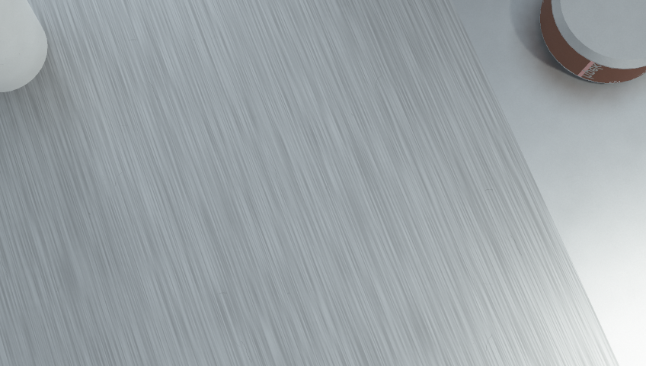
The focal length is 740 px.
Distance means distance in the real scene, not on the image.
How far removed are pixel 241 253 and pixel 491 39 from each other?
0.215 m

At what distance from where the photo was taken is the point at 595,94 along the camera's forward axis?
47.9 cm

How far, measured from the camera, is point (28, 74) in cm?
47.5

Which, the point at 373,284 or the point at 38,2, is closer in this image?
the point at 373,284

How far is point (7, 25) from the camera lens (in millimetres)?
414

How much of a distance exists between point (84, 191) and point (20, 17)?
4.42 inches

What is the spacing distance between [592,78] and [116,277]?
1.070 ft

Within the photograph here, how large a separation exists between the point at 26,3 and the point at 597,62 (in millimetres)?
348

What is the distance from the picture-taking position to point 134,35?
1.610 ft

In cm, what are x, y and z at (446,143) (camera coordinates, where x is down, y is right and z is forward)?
(-2.5, 7.9, 47.3)

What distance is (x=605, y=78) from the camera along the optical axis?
46.9 centimetres

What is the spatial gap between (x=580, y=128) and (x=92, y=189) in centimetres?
31.5

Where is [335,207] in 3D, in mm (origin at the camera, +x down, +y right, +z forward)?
(15, 8, 465)

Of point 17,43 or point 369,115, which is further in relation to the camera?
point 369,115

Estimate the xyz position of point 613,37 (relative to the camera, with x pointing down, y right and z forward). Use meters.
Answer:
(-0.089, 0.177, 0.450)

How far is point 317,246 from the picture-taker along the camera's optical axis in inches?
18.12

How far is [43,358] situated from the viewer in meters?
0.448

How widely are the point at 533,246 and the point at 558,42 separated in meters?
0.129

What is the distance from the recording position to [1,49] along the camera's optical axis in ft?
1.390

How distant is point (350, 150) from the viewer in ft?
1.551
